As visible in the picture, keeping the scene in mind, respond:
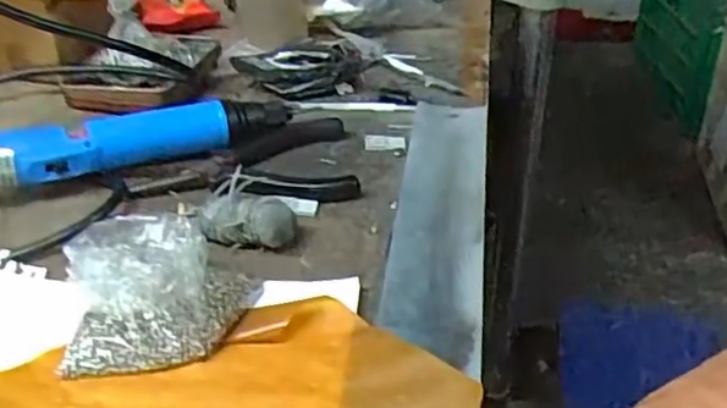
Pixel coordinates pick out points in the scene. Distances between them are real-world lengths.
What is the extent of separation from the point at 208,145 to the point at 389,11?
0.290m

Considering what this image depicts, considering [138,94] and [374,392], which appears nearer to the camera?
[374,392]

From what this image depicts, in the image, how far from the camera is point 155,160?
0.515 m

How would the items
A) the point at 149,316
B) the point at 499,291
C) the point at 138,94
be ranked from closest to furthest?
the point at 149,316, the point at 138,94, the point at 499,291

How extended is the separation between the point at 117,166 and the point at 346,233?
165 mm

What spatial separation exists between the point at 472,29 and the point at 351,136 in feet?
0.871

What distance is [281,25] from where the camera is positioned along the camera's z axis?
0.750 meters

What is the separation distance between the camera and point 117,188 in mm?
505

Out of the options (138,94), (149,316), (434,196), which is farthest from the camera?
(138,94)

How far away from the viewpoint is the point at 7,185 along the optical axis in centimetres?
48.6

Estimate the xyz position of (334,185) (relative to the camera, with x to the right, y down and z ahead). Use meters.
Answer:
(-0.019, -0.012, 0.495)

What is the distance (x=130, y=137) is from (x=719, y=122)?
1.478 metres

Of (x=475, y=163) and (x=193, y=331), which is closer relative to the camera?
(x=193, y=331)

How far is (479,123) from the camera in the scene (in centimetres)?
55.5

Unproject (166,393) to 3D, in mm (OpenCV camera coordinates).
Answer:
(-91, 88, 357)

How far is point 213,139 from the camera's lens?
20.93 inches

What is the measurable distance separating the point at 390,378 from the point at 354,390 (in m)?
0.017

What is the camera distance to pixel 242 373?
365mm

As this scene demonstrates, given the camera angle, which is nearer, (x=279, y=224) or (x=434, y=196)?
(x=279, y=224)

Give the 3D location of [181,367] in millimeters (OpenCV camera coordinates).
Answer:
(-87, 78, 370)

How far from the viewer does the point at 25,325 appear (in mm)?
423

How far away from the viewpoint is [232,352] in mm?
376

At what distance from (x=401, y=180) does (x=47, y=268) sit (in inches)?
8.78
